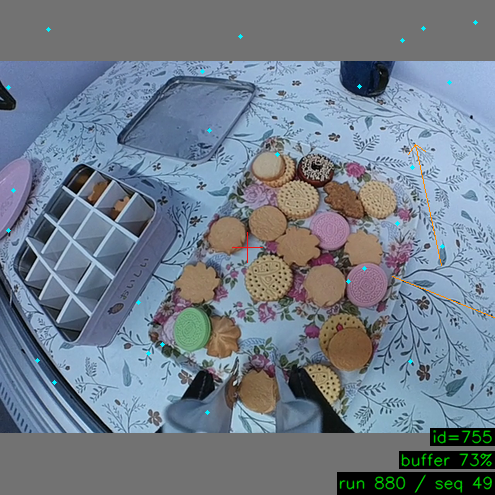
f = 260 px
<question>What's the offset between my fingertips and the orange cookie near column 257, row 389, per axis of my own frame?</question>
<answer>Right: 0.8 cm, down: 12.9 cm, forward: 8.1 cm</answer>
